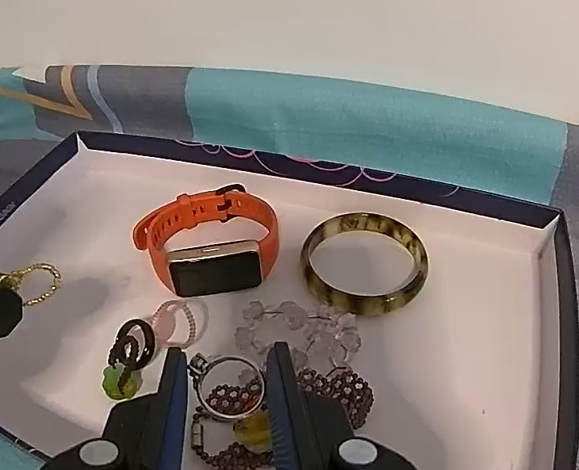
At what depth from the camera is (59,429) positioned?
0.173 m

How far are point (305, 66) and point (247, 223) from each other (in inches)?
4.69

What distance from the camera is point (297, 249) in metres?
0.243

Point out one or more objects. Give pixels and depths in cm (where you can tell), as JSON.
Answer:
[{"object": "green charm", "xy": [120, 382], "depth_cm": 18.1}, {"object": "silver ring", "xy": [229, 388]}, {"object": "orange smartwatch", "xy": [213, 218], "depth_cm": 26.2}, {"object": "clear bead bracelet", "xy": [324, 329]}, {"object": "gold ball chain", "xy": [39, 285]}, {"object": "shallow white tray", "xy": [549, 329], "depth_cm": 19.5}]

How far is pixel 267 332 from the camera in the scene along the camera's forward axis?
0.664 ft

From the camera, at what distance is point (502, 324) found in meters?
0.207

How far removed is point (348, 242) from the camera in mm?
248

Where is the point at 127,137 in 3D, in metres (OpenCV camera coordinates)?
(-0.100, -0.062, 0.287)

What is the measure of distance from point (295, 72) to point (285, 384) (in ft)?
0.831

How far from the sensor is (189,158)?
278 mm

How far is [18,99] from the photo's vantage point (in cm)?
38.2

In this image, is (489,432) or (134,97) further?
(134,97)

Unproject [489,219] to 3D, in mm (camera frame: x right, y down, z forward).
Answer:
(103, -8, 234)

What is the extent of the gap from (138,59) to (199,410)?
10.81 inches

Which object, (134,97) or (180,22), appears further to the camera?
(134,97)

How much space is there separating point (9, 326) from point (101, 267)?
0.111 meters

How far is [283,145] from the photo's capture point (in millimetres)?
322

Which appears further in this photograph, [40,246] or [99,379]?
[40,246]
